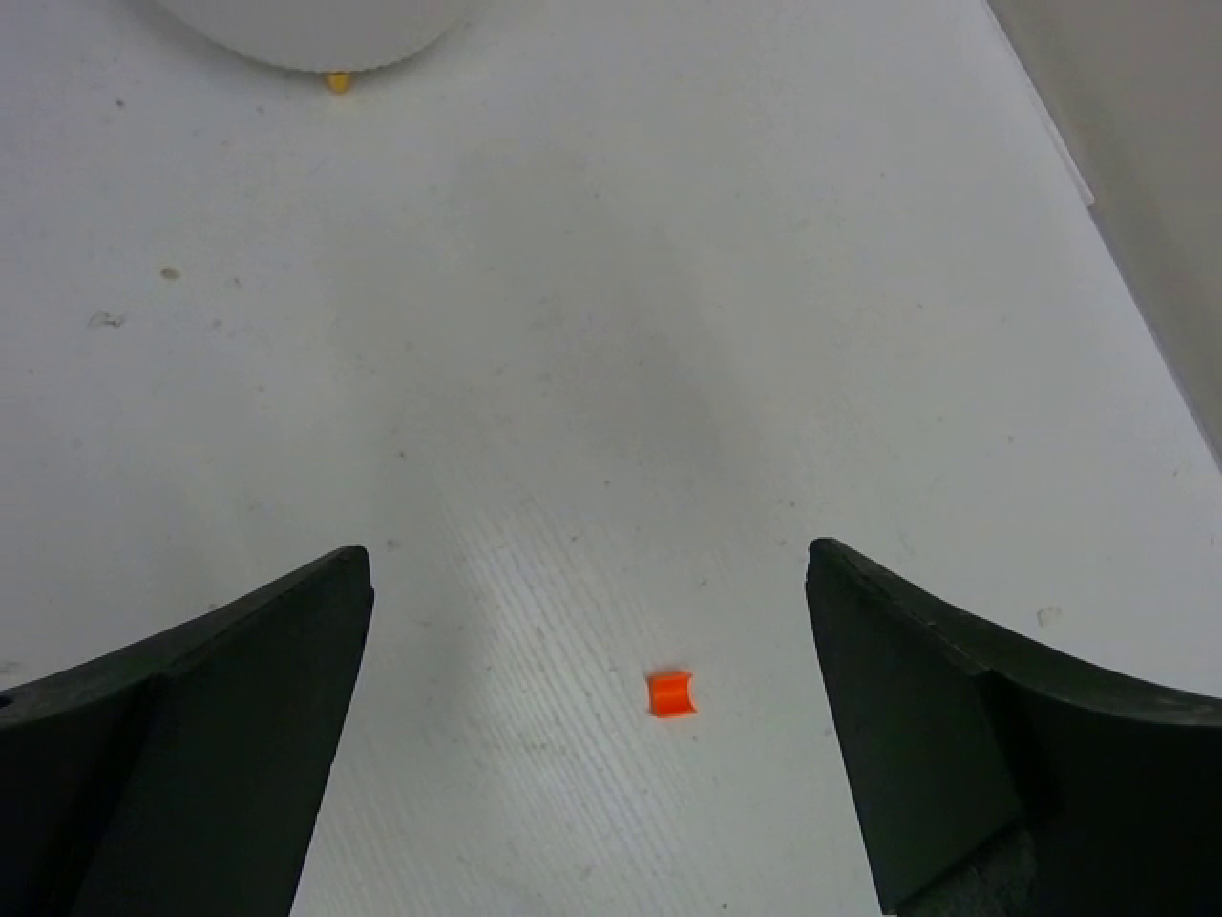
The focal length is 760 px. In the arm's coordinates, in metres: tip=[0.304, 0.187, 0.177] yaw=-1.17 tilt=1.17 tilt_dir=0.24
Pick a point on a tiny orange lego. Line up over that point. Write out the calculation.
Tiny orange lego: pixel (669, 694)
Where the gripper would land: (460, 613)
Gap right in the picture ≈ 0.085 m
Gap up in the picture ≈ -0.031 m
Picture right, in the arm's axes = (cos(yaw), sin(yaw)) = (cos(-1.17), sin(-1.17)) = (0.390, -0.921)
Picture up, in the arm's axes = (-sin(yaw), cos(yaw)) = (0.921, 0.390)
Move = gap right × picture right + gap up × picture up = 0.085 × (0.390, -0.921) + (-0.031) × (0.921, 0.390) = (0.005, -0.090) m
Target = tip + move = (0.304, 0.187) + (0.005, -0.090) = (0.309, 0.097) m
Length of the move = √(0.005² + (-0.090)²) = 0.090 m
Lined up before moving (within 0.02 m)? 0.090 ≥ 0.02, so no
